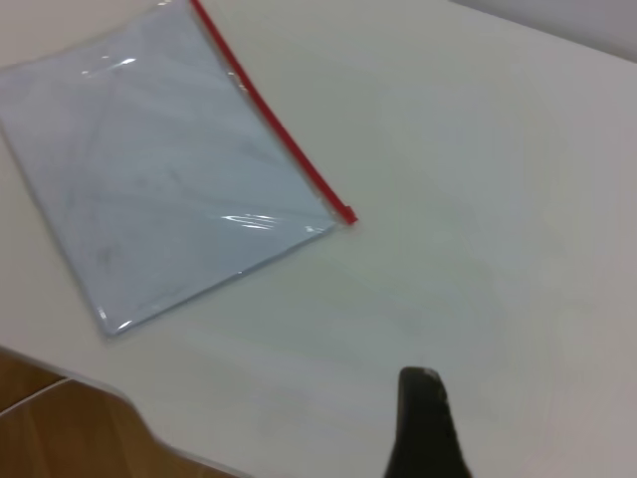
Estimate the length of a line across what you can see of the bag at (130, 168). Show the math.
True span ≈ 23.0 cm
Edges: (41, 210), (265, 105)
Span in pixels = √((265 - 41)² + (210 - 105)²) = 247 px
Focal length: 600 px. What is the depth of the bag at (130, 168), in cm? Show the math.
Depth = focal length × true span / span in pixels = 600 × 23.0 / 247 = 55.9 cm
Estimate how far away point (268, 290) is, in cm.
50.6
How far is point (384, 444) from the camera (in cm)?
45.4
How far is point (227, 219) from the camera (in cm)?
53.6
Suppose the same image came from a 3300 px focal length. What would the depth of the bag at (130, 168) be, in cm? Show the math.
Depth = focal length × true span / span in pixels = 3300 × 23.0 / 247 = 307.3 cm
